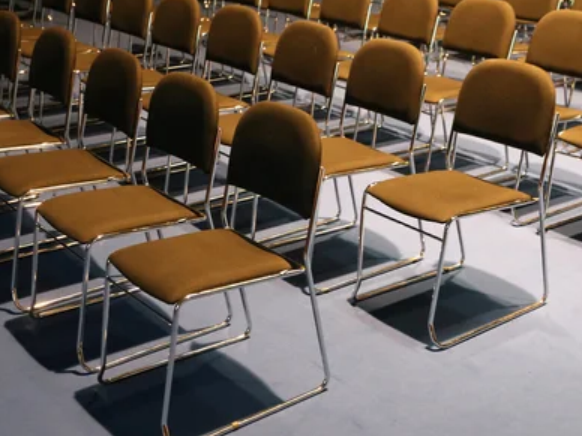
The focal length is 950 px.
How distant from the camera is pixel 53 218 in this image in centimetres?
356

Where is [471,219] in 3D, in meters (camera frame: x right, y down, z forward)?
(0.95, 0.01, 4.91)

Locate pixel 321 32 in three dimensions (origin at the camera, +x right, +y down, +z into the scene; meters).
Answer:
(0.16, -0.95, 4.81)

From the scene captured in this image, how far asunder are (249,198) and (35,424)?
2.28 m

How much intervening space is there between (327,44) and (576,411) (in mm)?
2335

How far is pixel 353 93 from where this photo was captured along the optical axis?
462cm

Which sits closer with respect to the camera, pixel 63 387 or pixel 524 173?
pixel 63 387

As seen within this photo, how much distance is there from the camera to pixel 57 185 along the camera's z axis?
3.89 m

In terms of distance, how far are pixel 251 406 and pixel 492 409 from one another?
83 cm

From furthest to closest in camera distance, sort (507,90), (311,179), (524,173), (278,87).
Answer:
(278,87) > (524,173) > (507,90) > (311,179)

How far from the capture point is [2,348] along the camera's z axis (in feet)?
11.9

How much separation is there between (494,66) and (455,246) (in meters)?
0.93

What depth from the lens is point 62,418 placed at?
10.4 feet

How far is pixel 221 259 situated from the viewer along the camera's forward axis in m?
3.19

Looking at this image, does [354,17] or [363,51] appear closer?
[363,51]

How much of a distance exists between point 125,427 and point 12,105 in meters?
2.78

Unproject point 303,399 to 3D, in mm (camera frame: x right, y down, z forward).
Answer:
(45, 628, 3285)

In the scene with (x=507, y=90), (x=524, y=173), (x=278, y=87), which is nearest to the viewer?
(x=507, y=90)

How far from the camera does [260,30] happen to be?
5.13 m

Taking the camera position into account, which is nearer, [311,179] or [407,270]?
[311,179]

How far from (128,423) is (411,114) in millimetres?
1975

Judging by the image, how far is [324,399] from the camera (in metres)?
3.29

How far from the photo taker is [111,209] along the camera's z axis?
3.61 m
